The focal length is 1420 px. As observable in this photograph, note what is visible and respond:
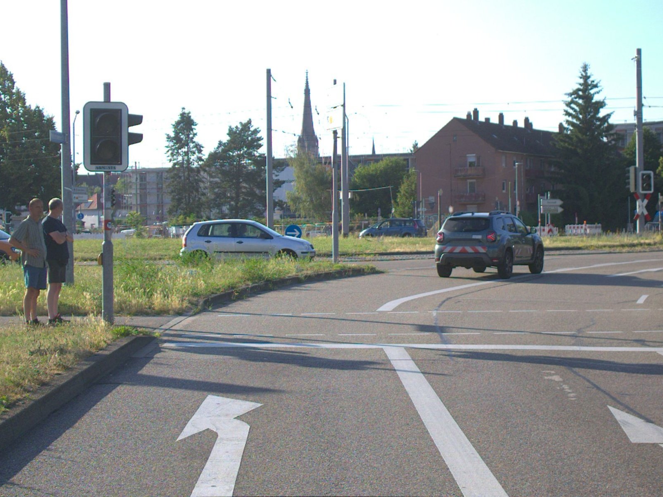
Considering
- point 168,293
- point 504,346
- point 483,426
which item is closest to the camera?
point 483,426

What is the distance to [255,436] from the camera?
10001 millimetres

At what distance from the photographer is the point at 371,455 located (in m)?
9.31

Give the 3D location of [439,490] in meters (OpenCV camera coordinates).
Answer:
(0.62, 1.37, 8.12)

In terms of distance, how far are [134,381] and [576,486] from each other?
19.6ft

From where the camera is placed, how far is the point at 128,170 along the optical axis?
20.3 metres

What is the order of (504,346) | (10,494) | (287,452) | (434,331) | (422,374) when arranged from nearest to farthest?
1. (10,494)
2. (287,452)
3. (422,374)
4. (504,346)
5. (434,331)

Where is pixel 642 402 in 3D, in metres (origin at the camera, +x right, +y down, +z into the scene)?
(2.66, 1.31, 12.21)

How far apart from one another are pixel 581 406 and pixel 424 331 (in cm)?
754

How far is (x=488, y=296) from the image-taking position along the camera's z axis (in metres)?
27.5

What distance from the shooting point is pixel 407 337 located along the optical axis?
60.3 feet

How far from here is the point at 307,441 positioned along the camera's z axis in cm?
977

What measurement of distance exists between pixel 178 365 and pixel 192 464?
5.86 metres

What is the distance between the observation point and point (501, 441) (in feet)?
32.7

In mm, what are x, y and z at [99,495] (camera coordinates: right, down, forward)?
(-1293, 1362, 7880)

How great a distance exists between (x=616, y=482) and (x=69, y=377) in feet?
17.7

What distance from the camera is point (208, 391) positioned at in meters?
12.5

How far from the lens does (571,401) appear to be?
39.8ft

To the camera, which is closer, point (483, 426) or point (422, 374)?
point (483, 426)

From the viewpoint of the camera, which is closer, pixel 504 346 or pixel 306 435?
pixel 306 435

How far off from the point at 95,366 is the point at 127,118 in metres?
7.81

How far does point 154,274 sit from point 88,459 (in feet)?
61.8

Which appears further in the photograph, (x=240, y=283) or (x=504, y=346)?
(x=240, y=283)
